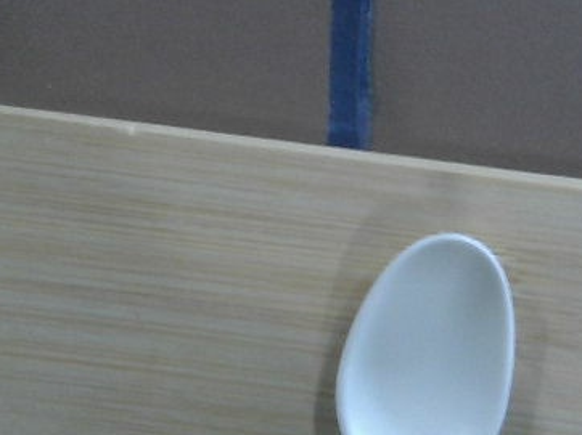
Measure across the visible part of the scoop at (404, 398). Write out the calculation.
True span ≈ 3.5 cm
Opposite edges: (336, 398), (508, 398)
Span in pixels = 508 - 336 = 172 px
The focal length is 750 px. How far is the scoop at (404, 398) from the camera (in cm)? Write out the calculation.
Distance = focal length * true span / span in pixels = 750 * 3.5 / 172 = 15.3 cm
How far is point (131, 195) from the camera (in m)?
0.165
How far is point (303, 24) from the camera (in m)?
0.177
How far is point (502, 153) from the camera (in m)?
0.176
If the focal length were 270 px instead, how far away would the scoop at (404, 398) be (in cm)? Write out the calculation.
Distance = focal length * true span / span in pixels = 270 * 3.5 / 172 = 5.5 cm
